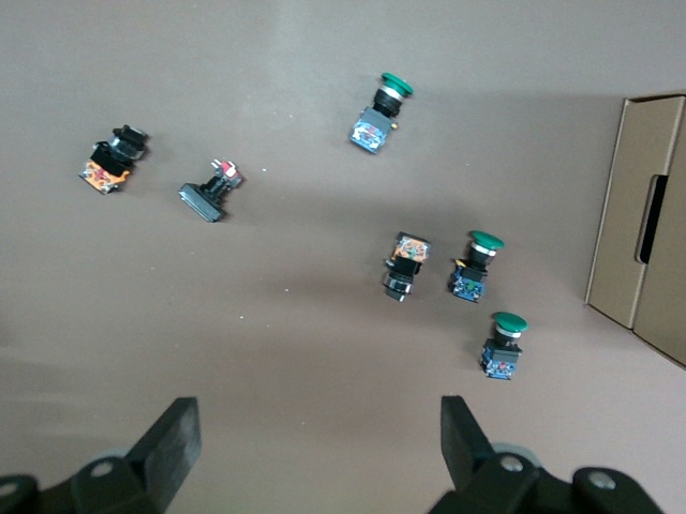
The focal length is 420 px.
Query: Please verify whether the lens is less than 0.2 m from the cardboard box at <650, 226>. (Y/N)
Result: N
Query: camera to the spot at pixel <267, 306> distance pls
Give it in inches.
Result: 20 in
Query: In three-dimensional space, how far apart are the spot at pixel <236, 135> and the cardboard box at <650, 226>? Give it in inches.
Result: 17 in
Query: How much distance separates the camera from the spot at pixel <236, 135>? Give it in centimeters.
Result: 46 cm
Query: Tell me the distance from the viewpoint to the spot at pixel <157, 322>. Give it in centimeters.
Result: 52 cm
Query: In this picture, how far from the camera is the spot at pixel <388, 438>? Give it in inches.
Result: 22 in
